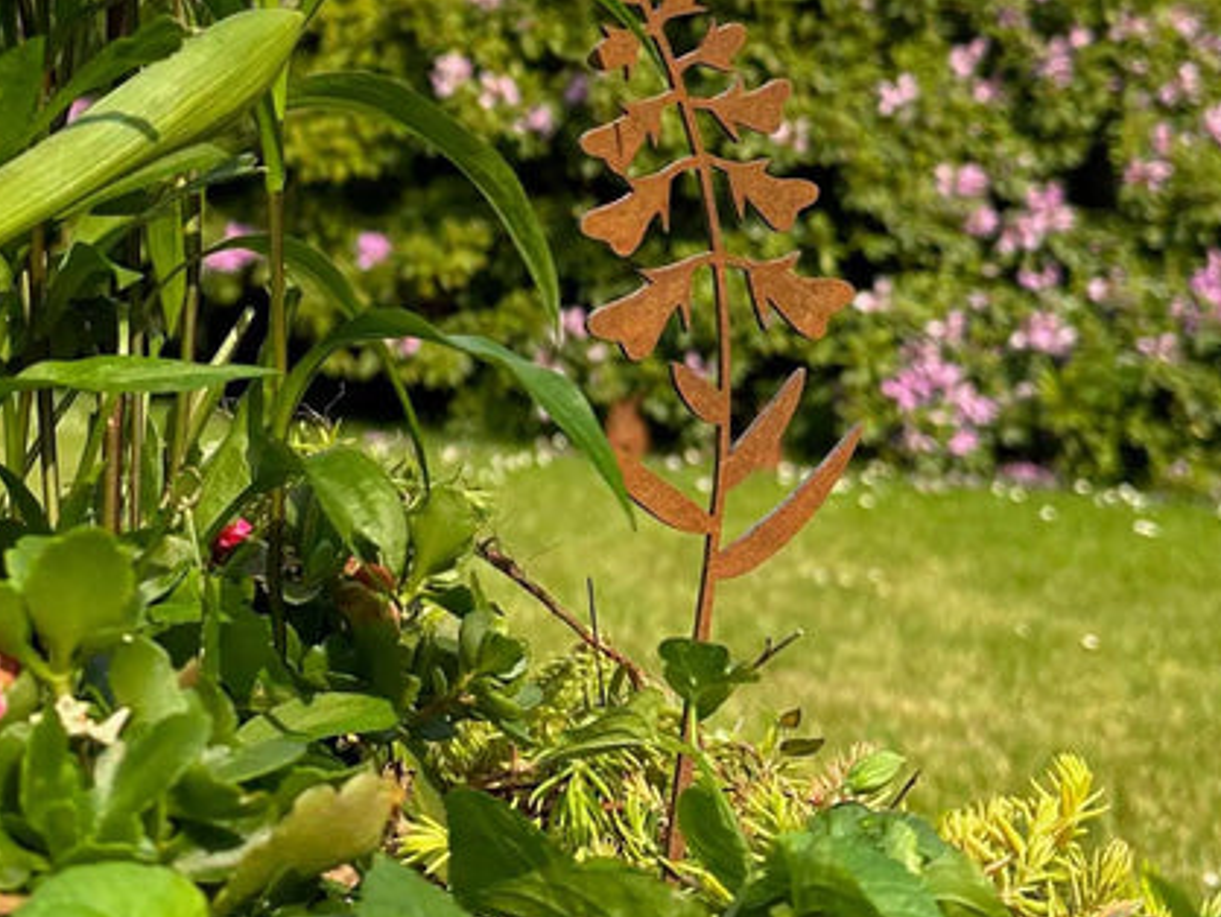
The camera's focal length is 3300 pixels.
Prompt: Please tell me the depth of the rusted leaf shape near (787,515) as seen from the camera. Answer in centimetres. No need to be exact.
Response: About 105 cm

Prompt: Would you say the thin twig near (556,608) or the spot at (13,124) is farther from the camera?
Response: The thin twig near (556,608)

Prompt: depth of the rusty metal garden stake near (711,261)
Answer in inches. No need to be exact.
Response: About 41 in

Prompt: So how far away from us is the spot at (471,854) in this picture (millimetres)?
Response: About 907 mm

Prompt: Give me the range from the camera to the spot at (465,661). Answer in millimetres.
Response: About 1068 mm

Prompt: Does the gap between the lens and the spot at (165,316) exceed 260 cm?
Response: No

